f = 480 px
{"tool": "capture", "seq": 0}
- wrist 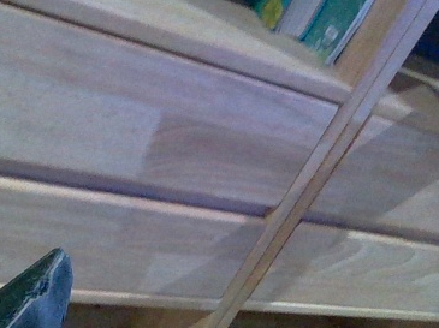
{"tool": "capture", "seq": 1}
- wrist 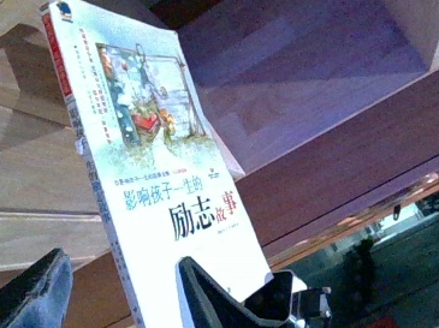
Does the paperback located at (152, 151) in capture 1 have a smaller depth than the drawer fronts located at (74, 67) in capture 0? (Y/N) Y
